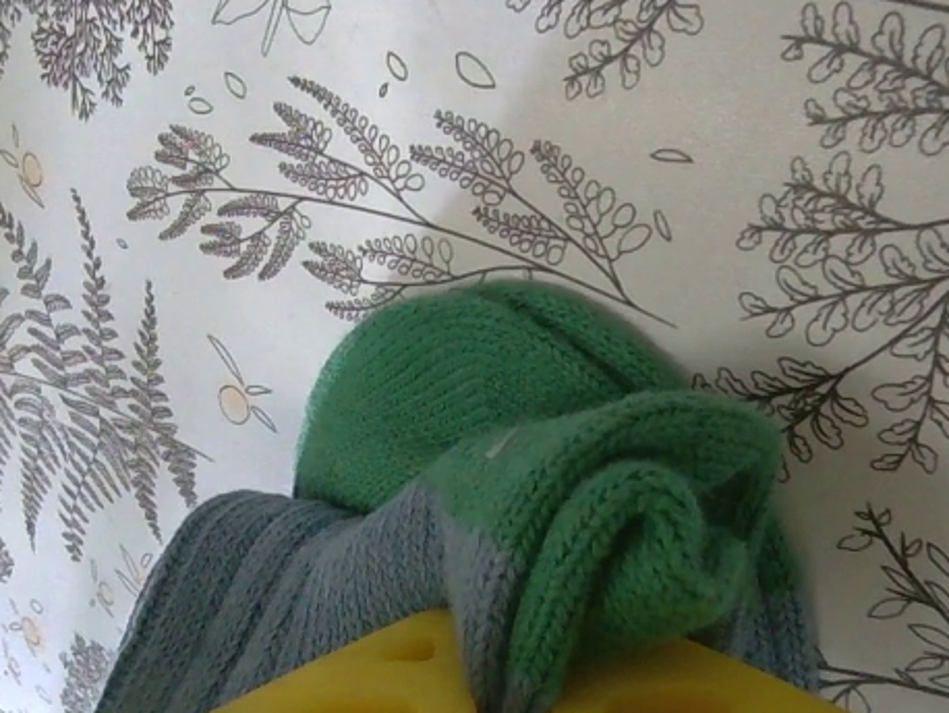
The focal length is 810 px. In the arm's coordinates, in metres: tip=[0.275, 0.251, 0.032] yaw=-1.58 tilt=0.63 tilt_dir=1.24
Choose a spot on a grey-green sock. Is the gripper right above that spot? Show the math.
Grey-green sock: pixel (537, 465)
Going straight down, the gripper lands at: (606, 557)
Gap right in the picture ≈ 0.009 m (measured in the arm's xy plane; from this camera angle, the point appears left of the landing spot)
Gap up in the picture ≈ 0.027 m
Picture right, in the arm's axes = (cos(yaw), sin(yaw)) = (cos(-1.58), sin(-1.58)) = (-0.009, -1.000)
Picture up, in the arm's axes = (-sin(yaw), cos(yaw)) = (1.000, -0.009)
Move = gap right × picture right + gap up × picture up = 0.009 × (-0.009, -1.000) + 0.027 × (1.000, -0.009) = (0.027, -0.009) m
Target = tip + move = (0.275, 0.251) + (0.027, -0.009) = (0.302, 0.242) m
Distance to move = √(0.027² + (-0.009)²) = 0.028 m
Lined up (within 0.02 m)? 0.028 ≥ 0.02, so no
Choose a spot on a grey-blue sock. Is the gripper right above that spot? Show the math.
Grey-blue sock: pixel (353, 566)
Going straight down, the gripper lands at: (606, 557)
Gap right in the picture ≈ -0.020 m
Gap up in the picture ≈ 0.006 m
Picture right, in the arm's axes = (cos(yaw), sin(yaw)) = (cos(-1.58), sin(-1.58)) = (-0.009, -1.000)
Picture up, in the arm's axes = (-sin(yaw), cos(yaw)) = (1.000, -0.009)
Move = gap right × picture right + gap up × picture up = -0.020 × (-0.009, -1.000) + 0.006 × (1.000, -0.009) = (0.006, 0.020) m
Target = tip + move = (0.275, 0.251) + (0.006, 0.020) = (0.281, 0.271) m
Distance to move = √(0.006² + 0.020²) = 0.021 m
Lined up (within 0.02 m)? 0.021 ≥ 0.02, so no
